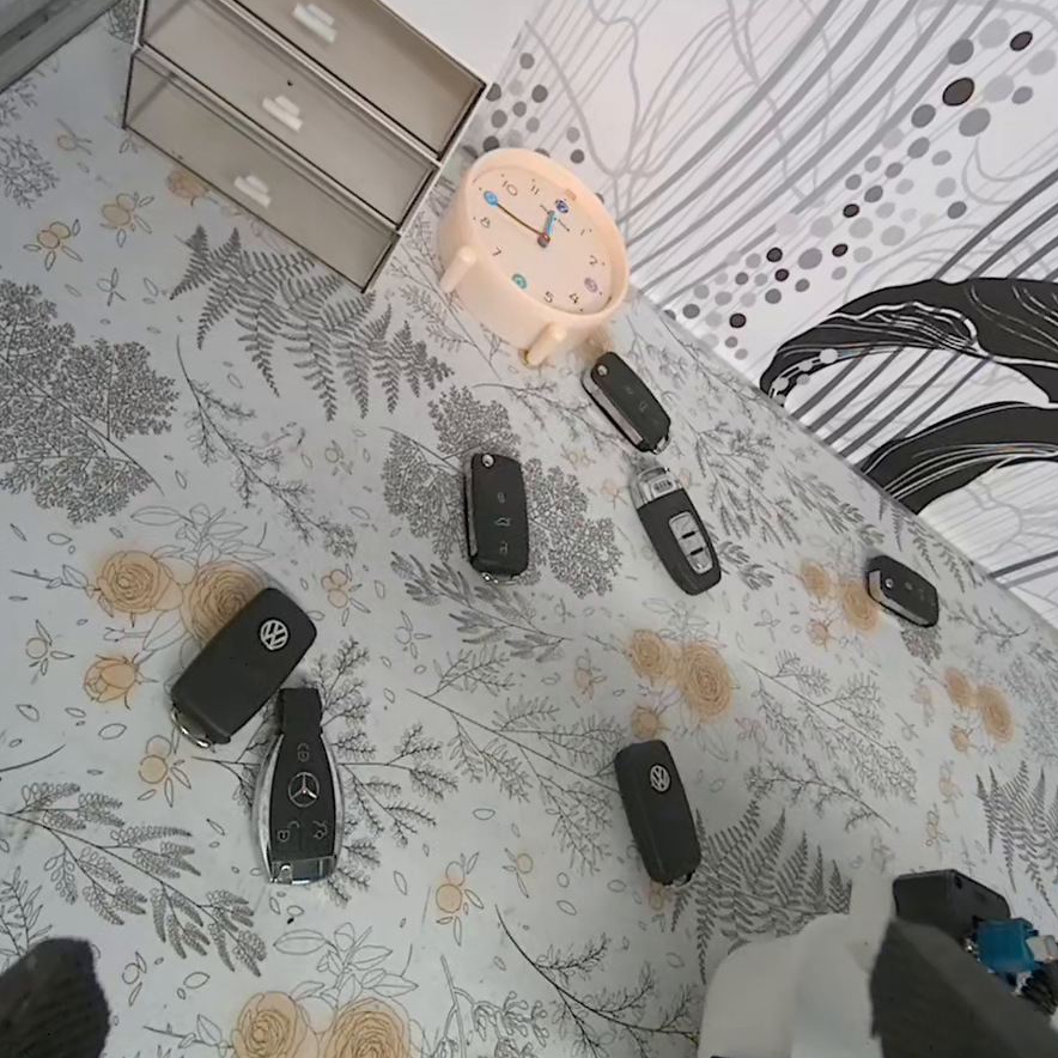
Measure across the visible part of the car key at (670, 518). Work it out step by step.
Physical span ~ 8.1 cm
Edge pixels: (646, 466), (704, 590)
Span in pixels = sqrt((704 - 646)**2 + (590 - 466)**2) = 137 px
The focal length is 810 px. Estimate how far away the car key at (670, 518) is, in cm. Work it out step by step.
Depth = focal length * physical span / span in pixels = 810 * 8.1 / 137 = 47.9 cm
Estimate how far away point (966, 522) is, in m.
0.69
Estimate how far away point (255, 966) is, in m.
0.32
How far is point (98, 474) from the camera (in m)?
0.36
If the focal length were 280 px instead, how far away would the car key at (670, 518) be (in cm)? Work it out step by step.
Depth = focal length * physical span / span in pixels = 280 * 8.1 / 137 = 16.6 cm
